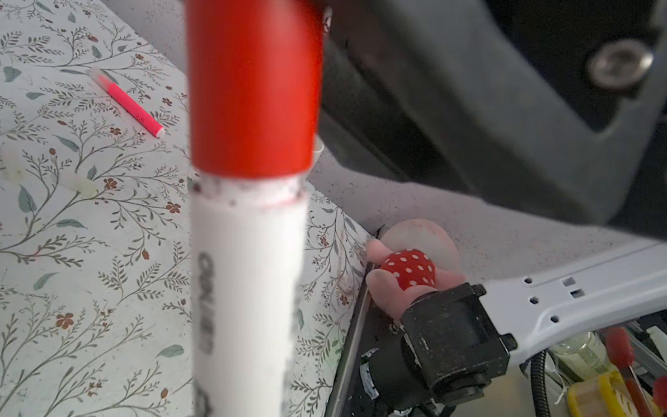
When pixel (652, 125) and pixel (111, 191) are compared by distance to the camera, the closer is pixel (652, 125).
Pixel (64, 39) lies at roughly 47.8 cm from the camera.
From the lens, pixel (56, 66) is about 43.4 cm away.
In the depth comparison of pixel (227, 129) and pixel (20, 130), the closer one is pixel (227, 129).
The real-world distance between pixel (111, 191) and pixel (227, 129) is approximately 40.5 cm.
